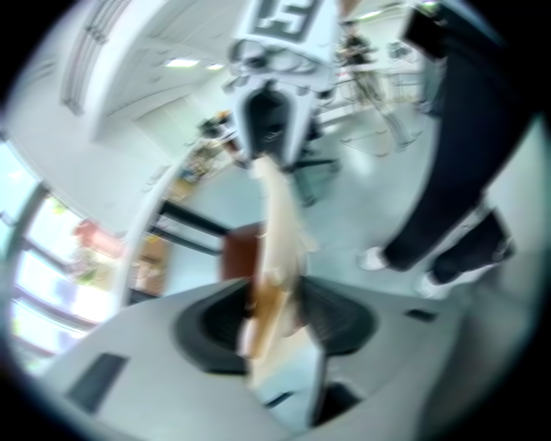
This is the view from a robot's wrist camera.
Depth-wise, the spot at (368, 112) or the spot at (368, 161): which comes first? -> the spot at (368, 161)
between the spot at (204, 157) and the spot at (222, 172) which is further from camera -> the spot at (204, 157)
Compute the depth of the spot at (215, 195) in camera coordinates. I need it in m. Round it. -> roughly 1.8 m
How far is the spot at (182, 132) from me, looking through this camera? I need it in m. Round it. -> roughly 3.3 m
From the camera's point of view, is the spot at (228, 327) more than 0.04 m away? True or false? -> true
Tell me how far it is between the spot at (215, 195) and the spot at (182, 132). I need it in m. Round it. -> roughly 3.5 m
